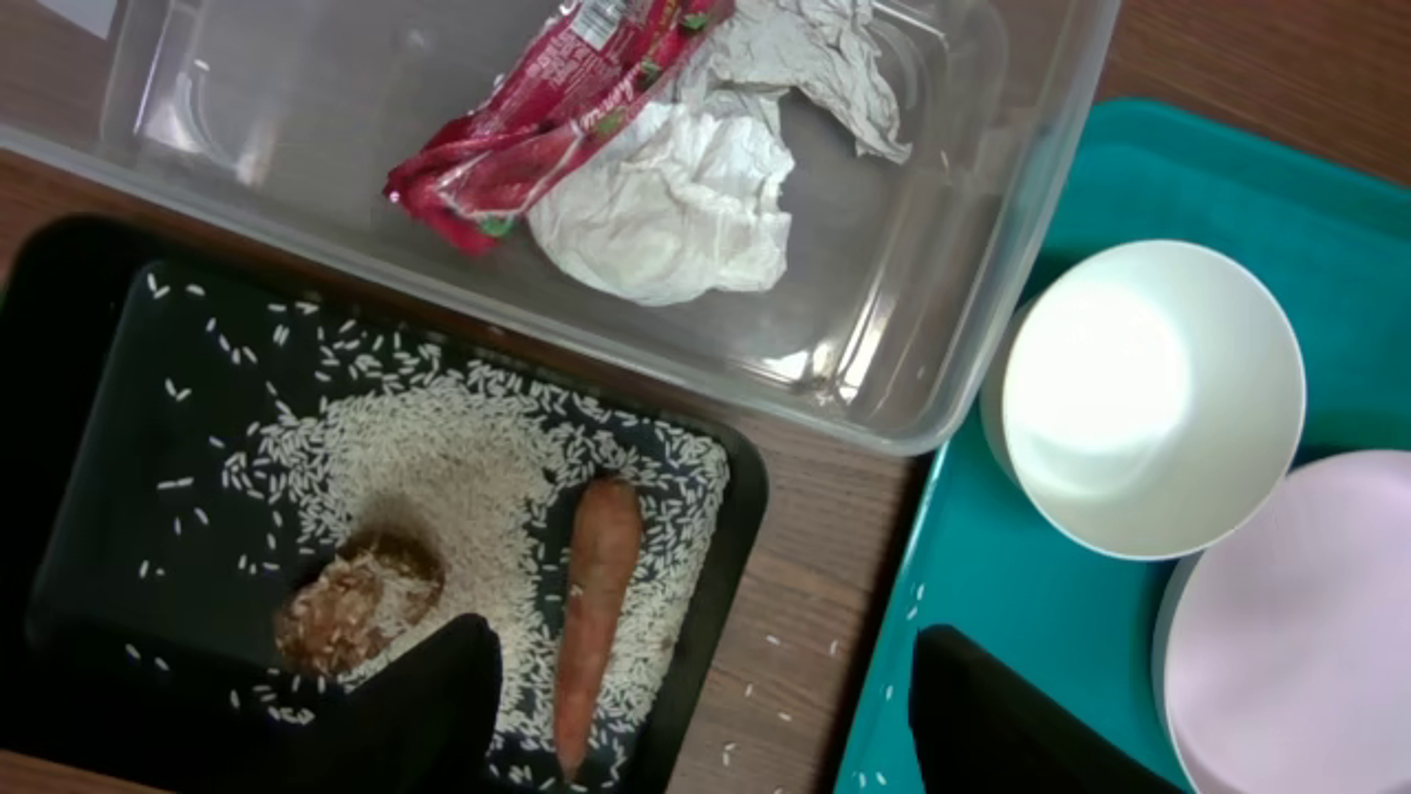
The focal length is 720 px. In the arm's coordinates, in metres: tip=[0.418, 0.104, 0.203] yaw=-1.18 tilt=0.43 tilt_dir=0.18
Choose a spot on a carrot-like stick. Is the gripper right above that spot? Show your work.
Carrot-like stick: pixel (609, 514)
Spot straight below the gripper: (658, 462)
Error right in the image: about -0.020 m
Error up in the image: about -0.017 m
Image right, in the arm's axes = (cos(yaw), sin(yaw)) = (cos(-1.18), sin(-1.18)) = (0.381, -0.925)
Image up, in the arm's axes = (-sin(yaw), cos(yaw)) = (0.925, 0.381)
Move = error right * image right + error up * image up = -0.020 * (0.381, -0.925) + (-0.017) * (0.925, 0.381) = (-0.023, 0.012) m
Target = tip + move = (0.418, 0.104) + (-0.023, 0.012) = (0.395, 0.116) m
Distance to move = sqrt((-0.023)^2 + 0.012^2) = 0.026 m
Lined up (within 0.02 m)? 0.026 >= 0.02, so no
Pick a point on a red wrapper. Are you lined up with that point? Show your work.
Red wrapper: pixel (609, 47)
Spot straight below the gripper: (658, 462)
Error right in the image: about -0.021 m
Error up in the image: about 0.157 m
Image right, in the arm's axes = (cos(yaw), sin(yaw)) = (cos(-1.18), sin(-1.18)) = (0.381, -0.925)
Image up, in the arm's axes = (-sin(yaw), cos(yaw)) = (0.925, 0.381)
Move = error right * image right + error up * image up = -0.021 * (0.381, -0.925) + 0.157 * (0.925, 0.381) = (0.137, 0.079) m
Target = tip + move = (0.418, 0.104) + (0.137, 0.079) = (0.555, 0.183) m
Distance to move = sqrt(0.137^2 + 0.079^2) = 0.158 m
Lined up (within 0.02 m)? 0.158 >= 0.02, so no
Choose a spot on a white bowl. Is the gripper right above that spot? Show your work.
White bowl: pixel (1149, 387)
Spot straight below the gripper: (658, 462)
Error right in the image: about 0.213 m
Error up in the image: about 0.033 m
Image right, in the arm's axes = (cos(yaw), sin(yaw)) = (cos(-1.18), sin(-1.18)) = (0.381, -0.925)
Image up, in the arm's axes = (-sin(yaw), cos(yaw)) = (0.925, 0.381)
Move = error right * image right + error up * image up = 0.213 * (0.381, -0.925) + 0.033 * (0.925, 0.381) = (0.112, -0.184) m
Target = tip + move = (0.418, 0.104) + (0.112, -0.184) = (0.530, -0.080) m
Distance to move = sqrt(0.112^2 + (-0.184)^2) = 0.215 m
Lined up (within 0.02 m)? 0.215 >= 0.02, so no
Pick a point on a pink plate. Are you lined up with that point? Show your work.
Pink plate: pixel (1286, 676)
Spot straight below the gripper: (658, 462)
Error right in the image: about 0.287 m
Error up in the image: about -0.099 m
Image right, in the arm's axes = (cos(yaw), sin(yaw)) = (cos(-1.18), sin(-1.18)) = (0.381, -0.925)
Image up, in the arm's axes = (-sin(yaw), cos(yaw)) = (0.925, 0.381)
Move = error right * image right + error up * image up = 0.287 * (0.381, -0.925) + (-0.099) * (0.925, 0.381) = (0.018, -0.303) m
Target = tip + move = (0.418, 0.104) + (0.018, -0.303) = (0.436, -0.199) m
Distance to move = sqrt(0.018^2 + (-0.303)^2) = 0.304 m
Lined up (within 0.02 m)? 0.304 >= 0.02, so no
